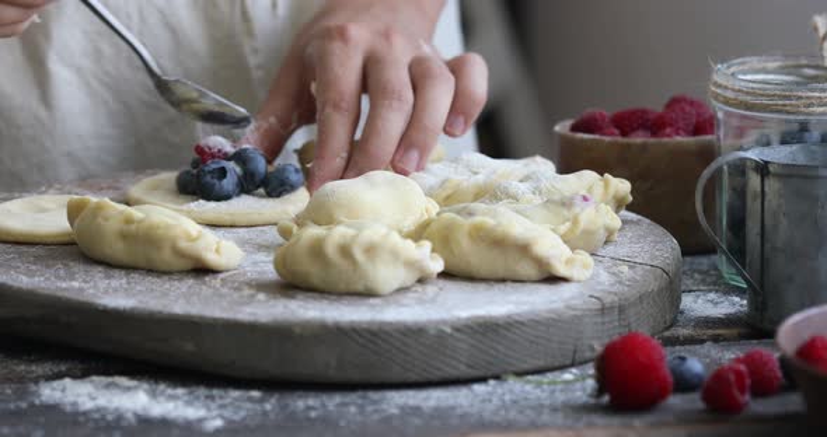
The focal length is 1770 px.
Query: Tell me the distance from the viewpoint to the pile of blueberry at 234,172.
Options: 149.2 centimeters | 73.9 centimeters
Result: 73.9 centimeters
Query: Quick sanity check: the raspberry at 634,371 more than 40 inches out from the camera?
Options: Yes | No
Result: No
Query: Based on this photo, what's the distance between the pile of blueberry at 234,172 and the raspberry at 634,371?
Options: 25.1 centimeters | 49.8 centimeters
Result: 25.1 centimeters
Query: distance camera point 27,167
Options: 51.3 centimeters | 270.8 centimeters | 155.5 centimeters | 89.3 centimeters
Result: 89.3 centimeters
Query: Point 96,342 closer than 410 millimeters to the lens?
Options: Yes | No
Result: No
